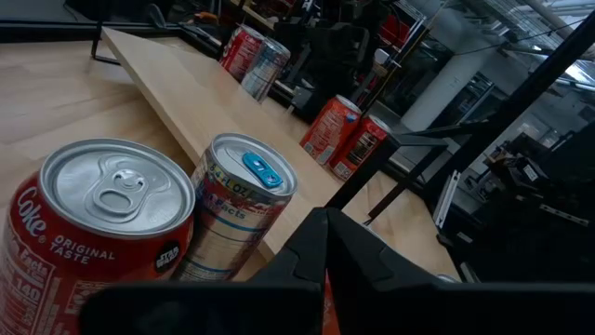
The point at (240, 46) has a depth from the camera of 535 mm.
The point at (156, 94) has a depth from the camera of 345 mm.
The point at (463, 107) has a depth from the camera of 4653 mm.
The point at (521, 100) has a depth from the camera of 651 mm.
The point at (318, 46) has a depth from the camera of 502 mm.
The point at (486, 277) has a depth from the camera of 797 mm.
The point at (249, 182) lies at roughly 140 mm from the camera.
